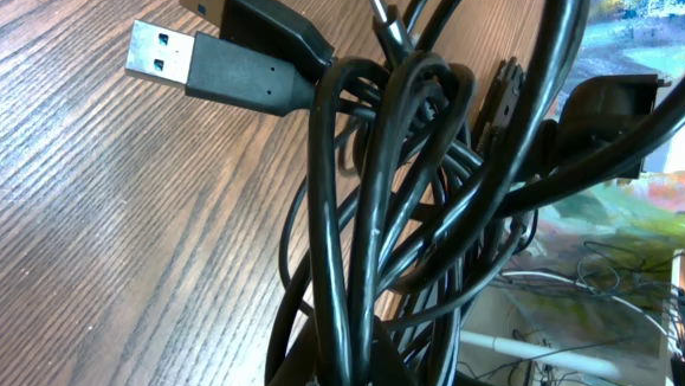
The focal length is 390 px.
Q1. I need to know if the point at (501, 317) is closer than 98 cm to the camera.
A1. no

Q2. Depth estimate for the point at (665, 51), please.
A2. 74.9 cm

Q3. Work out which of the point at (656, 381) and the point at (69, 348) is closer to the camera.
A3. the point at (69, 348)

